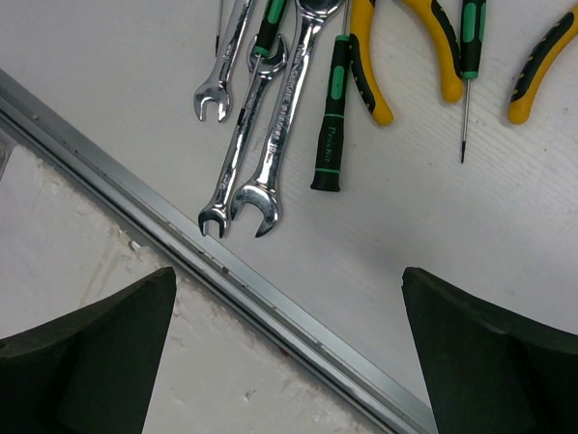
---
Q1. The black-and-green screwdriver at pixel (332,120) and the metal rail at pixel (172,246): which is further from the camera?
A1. metal rail

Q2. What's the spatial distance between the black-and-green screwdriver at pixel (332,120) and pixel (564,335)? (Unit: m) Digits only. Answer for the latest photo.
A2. 0.185

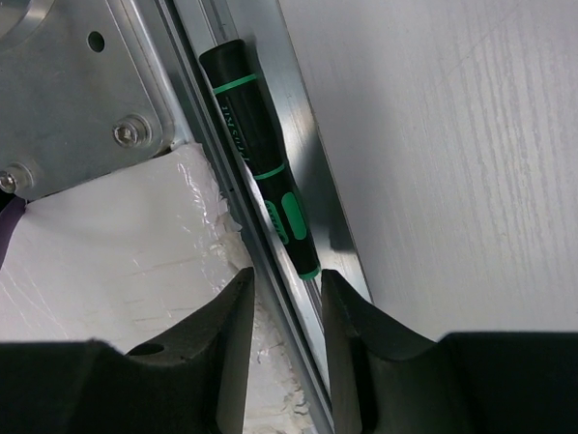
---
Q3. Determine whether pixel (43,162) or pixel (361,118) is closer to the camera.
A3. pixel (361,118)

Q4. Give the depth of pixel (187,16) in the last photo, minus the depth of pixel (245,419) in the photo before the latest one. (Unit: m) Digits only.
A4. -0.163

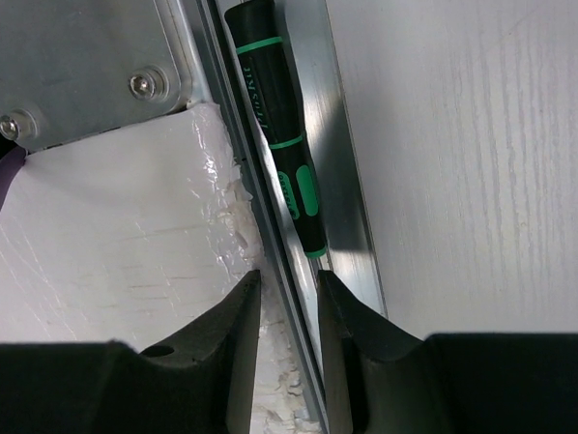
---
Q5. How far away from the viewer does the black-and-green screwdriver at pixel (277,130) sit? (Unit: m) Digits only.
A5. 0.135

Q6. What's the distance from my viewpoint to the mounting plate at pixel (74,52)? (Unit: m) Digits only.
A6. 0.126

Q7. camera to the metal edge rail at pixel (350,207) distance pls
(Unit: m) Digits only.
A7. 0.139

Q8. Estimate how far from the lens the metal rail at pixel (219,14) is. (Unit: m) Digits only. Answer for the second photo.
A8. 0.125

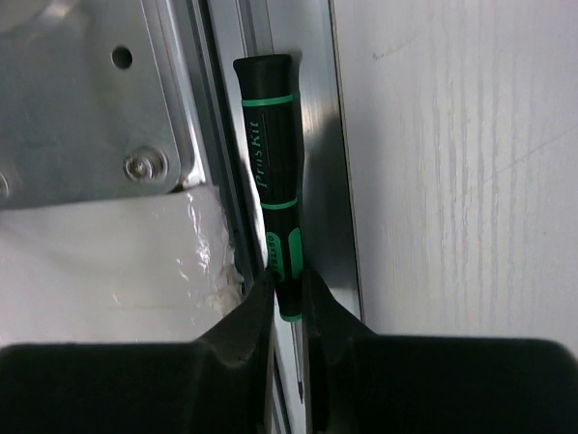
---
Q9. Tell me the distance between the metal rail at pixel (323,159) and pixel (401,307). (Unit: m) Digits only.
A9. 0.057

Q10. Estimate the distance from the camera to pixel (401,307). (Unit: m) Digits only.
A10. 0.129

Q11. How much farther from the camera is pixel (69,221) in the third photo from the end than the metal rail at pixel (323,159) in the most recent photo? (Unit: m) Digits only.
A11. 0.040

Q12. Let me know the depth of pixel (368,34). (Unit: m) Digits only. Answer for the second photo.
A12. 0.113

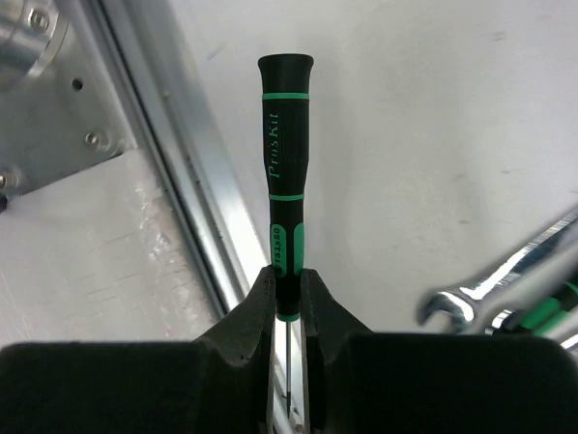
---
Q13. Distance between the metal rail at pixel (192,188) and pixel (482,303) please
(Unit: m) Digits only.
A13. 0.171

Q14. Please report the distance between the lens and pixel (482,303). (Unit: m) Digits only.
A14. 0.203

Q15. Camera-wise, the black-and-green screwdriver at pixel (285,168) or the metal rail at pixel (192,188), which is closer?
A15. black-and-green screwdriver

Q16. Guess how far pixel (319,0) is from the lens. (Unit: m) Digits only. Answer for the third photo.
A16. 0.115

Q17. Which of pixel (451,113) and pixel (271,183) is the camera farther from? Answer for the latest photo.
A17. pixel (451,113)

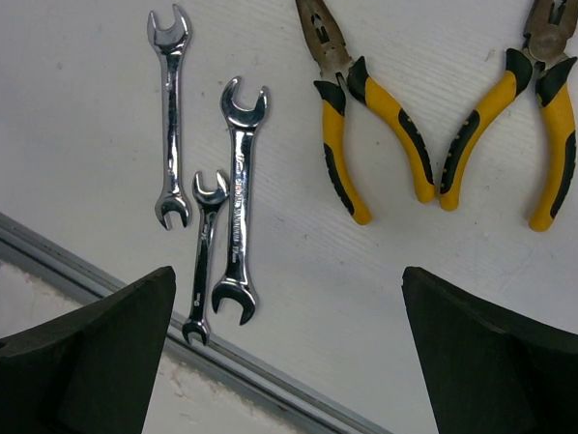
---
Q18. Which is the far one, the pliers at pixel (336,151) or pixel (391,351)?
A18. pixel (391,351)

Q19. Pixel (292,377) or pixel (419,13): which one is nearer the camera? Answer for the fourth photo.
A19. pixel (419,13)

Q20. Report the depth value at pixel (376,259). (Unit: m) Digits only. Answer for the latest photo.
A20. 0.263

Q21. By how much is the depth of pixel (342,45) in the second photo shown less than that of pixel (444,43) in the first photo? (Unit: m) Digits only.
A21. 0.099

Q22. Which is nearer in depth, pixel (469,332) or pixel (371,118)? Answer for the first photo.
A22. pixel (469,332)

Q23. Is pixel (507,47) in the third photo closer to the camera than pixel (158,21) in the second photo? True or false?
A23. True.

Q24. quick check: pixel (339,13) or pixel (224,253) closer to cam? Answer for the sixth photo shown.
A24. pixel (339,13)

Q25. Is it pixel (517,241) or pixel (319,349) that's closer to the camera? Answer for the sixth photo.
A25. pixel (517,241)

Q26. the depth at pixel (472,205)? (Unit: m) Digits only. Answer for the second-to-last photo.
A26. 0.195

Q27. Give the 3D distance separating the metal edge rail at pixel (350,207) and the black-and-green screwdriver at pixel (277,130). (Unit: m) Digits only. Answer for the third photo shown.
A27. 0.038

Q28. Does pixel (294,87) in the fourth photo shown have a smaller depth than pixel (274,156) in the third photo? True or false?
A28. True.

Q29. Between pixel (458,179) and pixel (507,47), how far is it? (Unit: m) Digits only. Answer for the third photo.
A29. 0.040

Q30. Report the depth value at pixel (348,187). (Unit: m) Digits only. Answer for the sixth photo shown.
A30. 0.243

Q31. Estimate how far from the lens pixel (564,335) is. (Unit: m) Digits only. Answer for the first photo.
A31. 0.079

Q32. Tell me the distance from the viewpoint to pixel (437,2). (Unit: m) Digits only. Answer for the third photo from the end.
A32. 0.096

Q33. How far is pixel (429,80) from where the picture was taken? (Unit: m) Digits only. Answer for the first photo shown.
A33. 0.232

